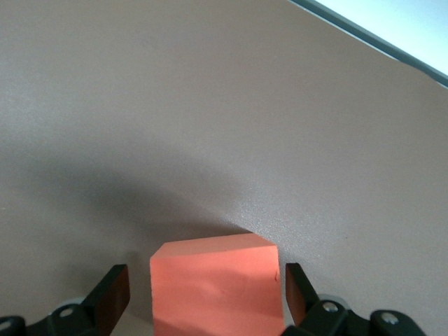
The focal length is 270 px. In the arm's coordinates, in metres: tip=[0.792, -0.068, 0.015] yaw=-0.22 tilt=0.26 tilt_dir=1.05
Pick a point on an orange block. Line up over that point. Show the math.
Orange block: at (215, 286)
Where the gripper would land: (207, 267)
Error right in the picture: about 0.003 m
Error up in the picture: about 0.000 m
Picture right, in the arm's axes = (cos(yaw), sin(yaw)) = (cos(-0.22), sin(-0.22)) = (0.976, -0.218)
Picture up, in the arm's axes = (-sin(yaw), cos(yaw)) = (0.218, 0.976)
Move = error right * picture right + error up * picture up = 0.003 * (0.976, -0.218) + 0.000 * (0.218, 0.976) = (0.003, -0.001) m
Target = tip + move = (0.792, -0.068) + (0.003, -0.001) = (0.795, -0.069) m
Length of the move = sqrt(0.003^2 + (-0.001)^2) = 0.003 m
Lined up to begin with (within 0.02 m)? 0.003 < 0.02, so yes
